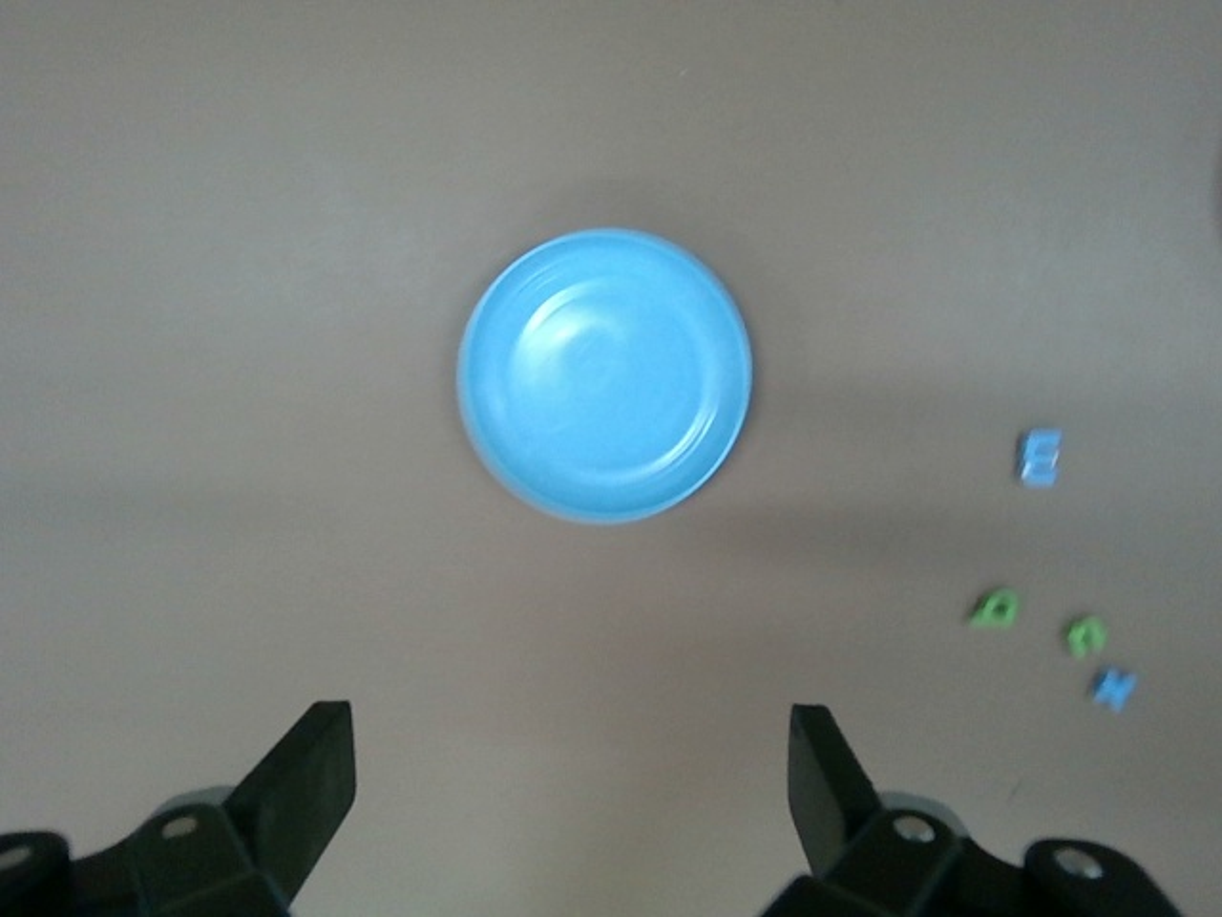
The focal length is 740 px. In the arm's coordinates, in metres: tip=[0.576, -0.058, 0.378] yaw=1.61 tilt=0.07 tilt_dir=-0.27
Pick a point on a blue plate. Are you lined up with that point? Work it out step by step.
Blue plate: at (604, 362)
Where the gripper would land: (613, 474)
Offset right in the picture ≈ -0.005 m
Offset up in the picture ≈ 0.081 m
Picture right, in the arm's axes = (cos(yaw), sin(yaw)) = (cos(1.61), sin(1.61)) = (-0.039, 0.999)
Picture up, in the arm's axes = (-sin(yaw), cos(yaw)) = (-0.999, -0.039)
Move = offset right · picture right + offset up · picture up = -0.005 · (-0.039, 0.999) + 0.081 · (-0.999, -0.039) = (-0.081, -0.008) m
Goal = tip + move = (0.576, -0.058) + (-0.081, -0.008) = (0.495, -0.066) m
Distance to move = √((-0.081)² + (-0.008)²) = 0.081 m
Lined up (within 0.02 m)? 0.081 ≥ 0.02, so no
